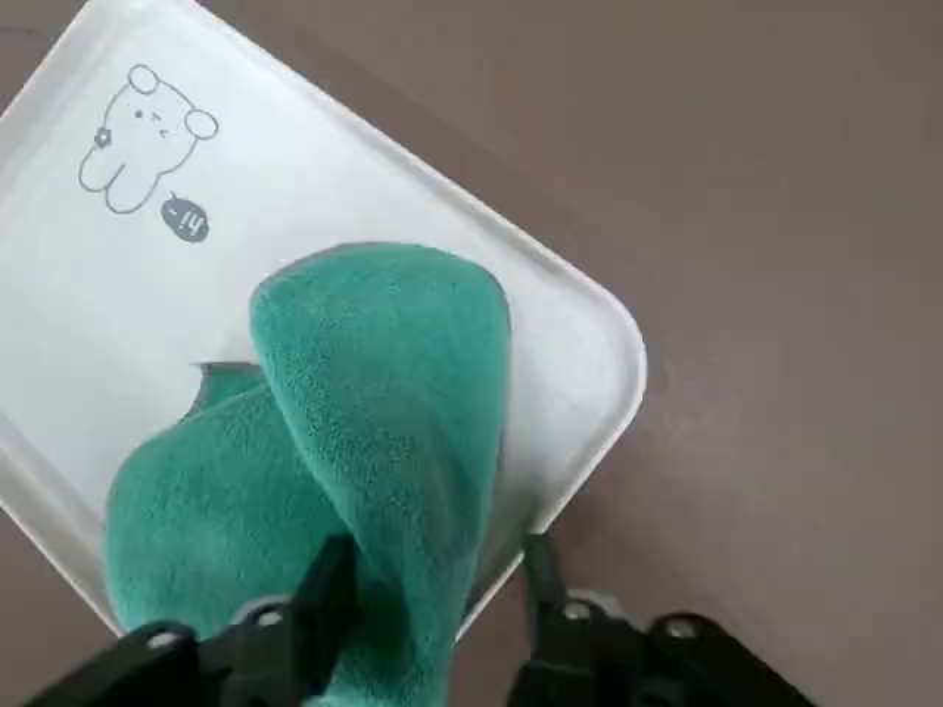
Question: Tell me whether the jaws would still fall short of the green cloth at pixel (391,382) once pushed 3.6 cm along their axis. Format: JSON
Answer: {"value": false}

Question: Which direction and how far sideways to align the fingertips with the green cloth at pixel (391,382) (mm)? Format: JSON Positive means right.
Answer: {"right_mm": -15}

